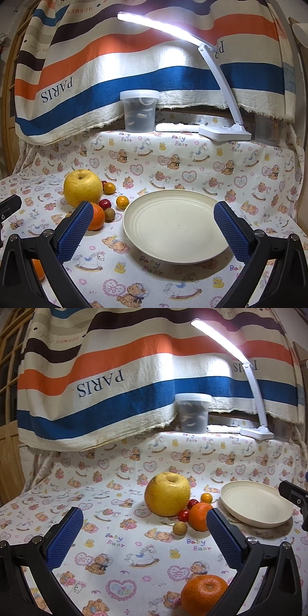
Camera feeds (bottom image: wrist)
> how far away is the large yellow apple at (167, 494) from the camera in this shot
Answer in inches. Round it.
approx. 10 inches
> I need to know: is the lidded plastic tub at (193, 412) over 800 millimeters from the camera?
no
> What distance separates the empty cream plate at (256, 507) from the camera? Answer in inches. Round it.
approx. 10 inches
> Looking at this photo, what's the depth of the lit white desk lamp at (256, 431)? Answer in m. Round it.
approx. 0.34 meters
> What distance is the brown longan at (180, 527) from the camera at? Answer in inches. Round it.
approx. 8 inches
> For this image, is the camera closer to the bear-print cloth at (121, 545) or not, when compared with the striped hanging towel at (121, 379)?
yes
